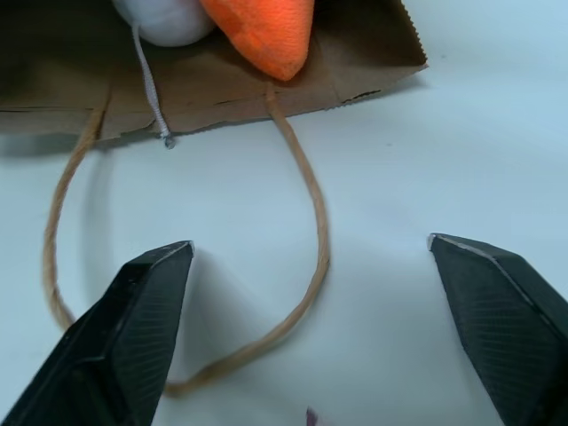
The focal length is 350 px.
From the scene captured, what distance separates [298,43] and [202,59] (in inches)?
1.72

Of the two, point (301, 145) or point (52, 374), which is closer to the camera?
point (52, 374)

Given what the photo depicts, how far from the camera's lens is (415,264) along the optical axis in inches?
3.97

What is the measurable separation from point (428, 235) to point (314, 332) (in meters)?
0.044

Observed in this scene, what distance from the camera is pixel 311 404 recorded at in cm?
8.9

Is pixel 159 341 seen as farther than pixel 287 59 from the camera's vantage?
No

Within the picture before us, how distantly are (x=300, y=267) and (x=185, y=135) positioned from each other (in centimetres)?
7.0

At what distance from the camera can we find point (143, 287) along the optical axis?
2.72 inches

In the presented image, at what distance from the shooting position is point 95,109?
5.16 inches

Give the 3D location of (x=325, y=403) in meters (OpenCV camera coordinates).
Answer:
(0.012, 0.049, 0.089)

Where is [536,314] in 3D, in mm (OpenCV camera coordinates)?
(45, 18, 60)

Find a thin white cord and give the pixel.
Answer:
(149, 89)

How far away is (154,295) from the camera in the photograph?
7.3cm

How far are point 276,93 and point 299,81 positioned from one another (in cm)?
1.1

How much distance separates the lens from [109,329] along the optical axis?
60 millimetres

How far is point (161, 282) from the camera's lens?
0.078 m

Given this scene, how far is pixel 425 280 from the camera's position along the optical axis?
0.099m
